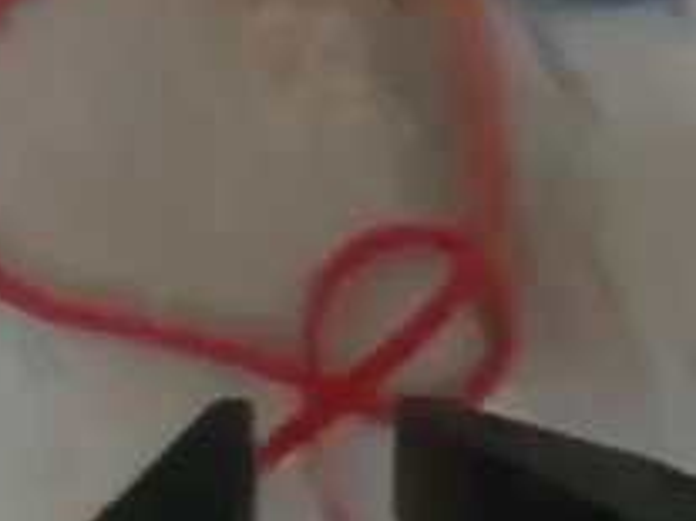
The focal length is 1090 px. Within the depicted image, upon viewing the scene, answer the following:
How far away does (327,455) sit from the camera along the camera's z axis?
0.124 m

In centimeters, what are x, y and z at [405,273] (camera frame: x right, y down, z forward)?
(0.6, 0.1, 11.9)

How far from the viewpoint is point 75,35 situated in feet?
0.362

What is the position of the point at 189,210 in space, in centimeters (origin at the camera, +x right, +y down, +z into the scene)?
(-1.7, -0.5, 11.6)

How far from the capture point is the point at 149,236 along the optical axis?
117mm

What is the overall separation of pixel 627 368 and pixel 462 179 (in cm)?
2.8

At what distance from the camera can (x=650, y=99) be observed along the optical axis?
11.5 centimetres

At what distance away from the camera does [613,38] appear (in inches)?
4.47

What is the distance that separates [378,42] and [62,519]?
6.5 centimetres

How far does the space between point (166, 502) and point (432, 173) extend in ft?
0.165

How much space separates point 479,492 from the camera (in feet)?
0.273

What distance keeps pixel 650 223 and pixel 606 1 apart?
0.078 feet

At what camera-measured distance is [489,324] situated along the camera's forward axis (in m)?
0.121

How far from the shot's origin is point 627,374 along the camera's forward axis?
0.404ft

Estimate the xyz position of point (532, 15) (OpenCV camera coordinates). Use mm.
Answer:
(18, -25, 112)

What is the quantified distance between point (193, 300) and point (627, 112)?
0.163 ft

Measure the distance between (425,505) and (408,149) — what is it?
0.131 feet

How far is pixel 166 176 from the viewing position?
4.52 inches
